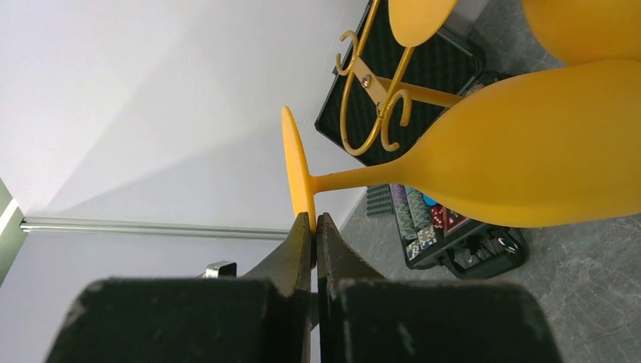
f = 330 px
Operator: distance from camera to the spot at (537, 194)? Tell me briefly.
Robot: Its depth is about 13.8 centimeters.
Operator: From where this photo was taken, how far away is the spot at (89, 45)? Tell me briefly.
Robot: About 58.8 centimeters.
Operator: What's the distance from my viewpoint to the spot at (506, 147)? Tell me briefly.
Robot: It's about 13.7 centimeters away.
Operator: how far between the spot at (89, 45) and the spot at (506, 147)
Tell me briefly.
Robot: 71.0 centimeters or so.
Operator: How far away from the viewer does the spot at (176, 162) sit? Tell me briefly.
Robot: It's roughly 83.1 centimeters from the lens.
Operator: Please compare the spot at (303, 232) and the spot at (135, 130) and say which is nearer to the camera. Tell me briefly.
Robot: The closer one is the spot at (303, 232).
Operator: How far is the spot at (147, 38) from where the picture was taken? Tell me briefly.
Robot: 59.1 centimeters, roughly.
